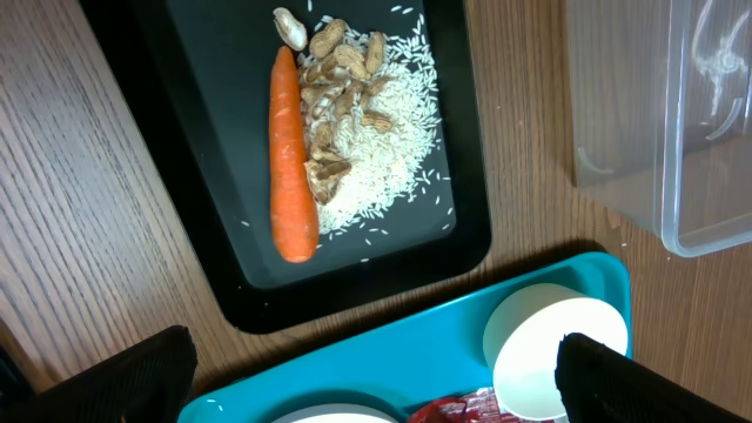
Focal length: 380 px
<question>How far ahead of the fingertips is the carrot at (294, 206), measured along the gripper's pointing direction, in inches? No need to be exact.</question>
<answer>The remaining forward travel before the fingers are even with the carrot at (294, 206) is 6 inches.</answer>
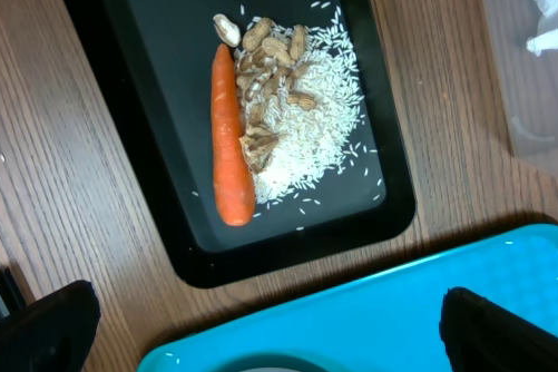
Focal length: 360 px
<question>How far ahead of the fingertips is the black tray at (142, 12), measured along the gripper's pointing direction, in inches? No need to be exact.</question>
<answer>The remaining forward travel before the fingers are even with the black tray at (142, 12) is 9 inches.</answer>
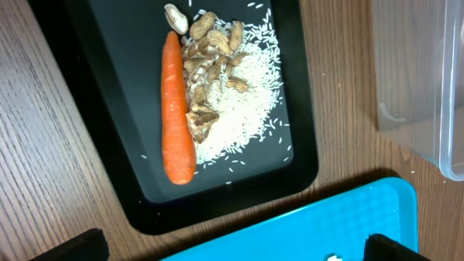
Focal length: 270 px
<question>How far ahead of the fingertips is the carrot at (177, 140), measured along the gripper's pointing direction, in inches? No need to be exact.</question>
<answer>The remaining forward travel before the fingers are even with the carrot at (177, 140) is 6 inches.</answer>
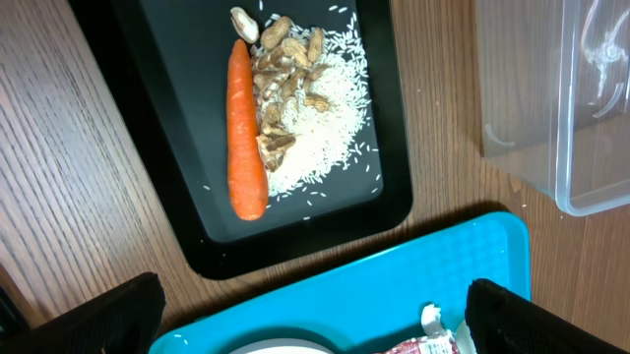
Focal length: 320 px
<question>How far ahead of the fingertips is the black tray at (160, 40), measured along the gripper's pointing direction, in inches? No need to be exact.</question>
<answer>The remaining forward travel before the fingers are even with the black tray at (160, 40) is 7 inches.</answer>
